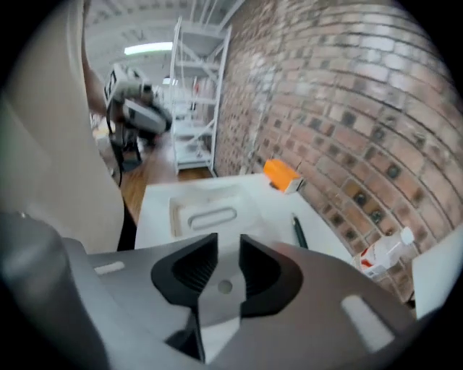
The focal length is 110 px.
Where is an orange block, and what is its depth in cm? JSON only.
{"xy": [286, 180], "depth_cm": 46.8}
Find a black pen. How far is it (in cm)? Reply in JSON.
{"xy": [301, 239], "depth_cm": 28.6}
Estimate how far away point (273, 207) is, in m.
0.408
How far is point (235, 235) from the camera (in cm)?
29.6
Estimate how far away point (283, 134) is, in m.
0.559
